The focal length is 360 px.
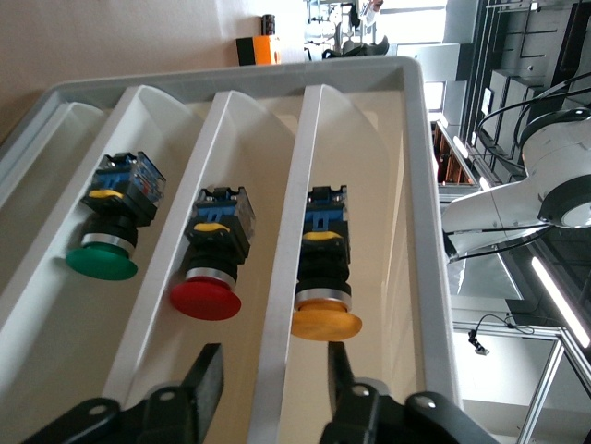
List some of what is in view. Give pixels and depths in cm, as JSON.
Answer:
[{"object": "green button", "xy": [102, 263], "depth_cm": 20.0}, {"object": "red button", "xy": [204, 298], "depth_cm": 18.3}]

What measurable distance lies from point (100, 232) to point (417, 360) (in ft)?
0.585

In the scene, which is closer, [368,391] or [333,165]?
[368,391]

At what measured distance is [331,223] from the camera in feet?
0.613

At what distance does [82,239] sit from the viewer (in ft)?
0.673

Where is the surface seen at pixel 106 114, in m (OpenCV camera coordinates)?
(-0.151, -0.088, 0.279)

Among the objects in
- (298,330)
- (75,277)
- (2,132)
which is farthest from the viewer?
(2,132)

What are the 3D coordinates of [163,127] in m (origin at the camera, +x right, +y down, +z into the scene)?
(-0.104, -0.076, 0.276)

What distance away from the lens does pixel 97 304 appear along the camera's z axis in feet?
0.693

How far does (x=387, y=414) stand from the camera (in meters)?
0.110

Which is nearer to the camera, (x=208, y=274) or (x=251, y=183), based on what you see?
(x=208, y=274)

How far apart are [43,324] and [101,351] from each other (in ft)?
0.117

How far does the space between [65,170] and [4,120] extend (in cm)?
6.0

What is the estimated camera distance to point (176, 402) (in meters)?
0.111

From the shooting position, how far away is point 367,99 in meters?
0.250

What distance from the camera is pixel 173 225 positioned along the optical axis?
0.198 m

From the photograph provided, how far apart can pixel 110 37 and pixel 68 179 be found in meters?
0.191

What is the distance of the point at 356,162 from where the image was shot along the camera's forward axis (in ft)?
0.841
